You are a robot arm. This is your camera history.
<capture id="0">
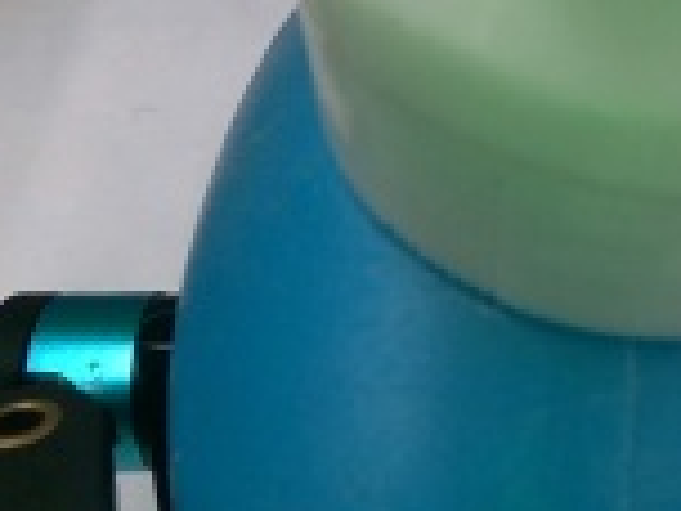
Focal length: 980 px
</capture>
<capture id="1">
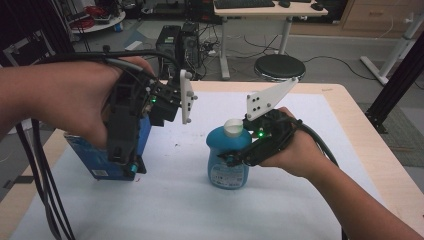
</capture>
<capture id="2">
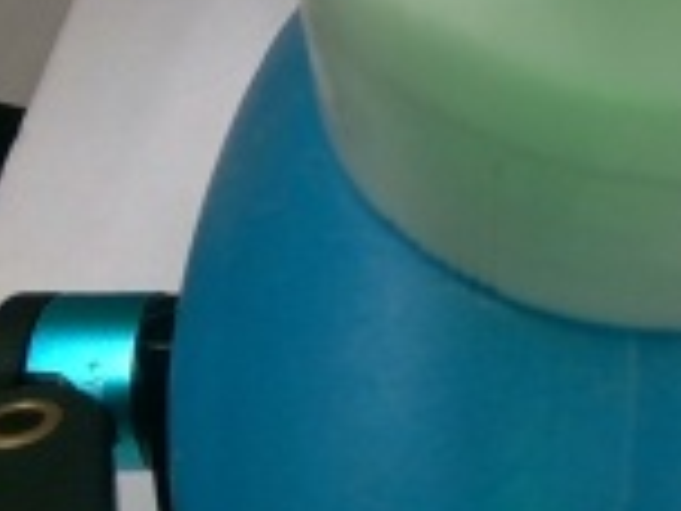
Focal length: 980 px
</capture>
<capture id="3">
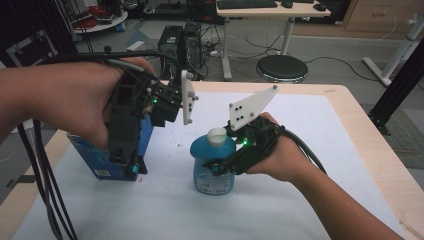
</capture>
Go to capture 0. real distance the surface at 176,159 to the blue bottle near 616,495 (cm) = 23.4
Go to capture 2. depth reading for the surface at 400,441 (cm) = 6.6
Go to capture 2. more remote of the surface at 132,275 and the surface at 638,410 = surface at 132,275
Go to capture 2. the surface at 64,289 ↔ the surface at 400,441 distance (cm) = 20.6
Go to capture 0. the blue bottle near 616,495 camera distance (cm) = 6.2
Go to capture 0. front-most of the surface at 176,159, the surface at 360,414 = surface at 360,414
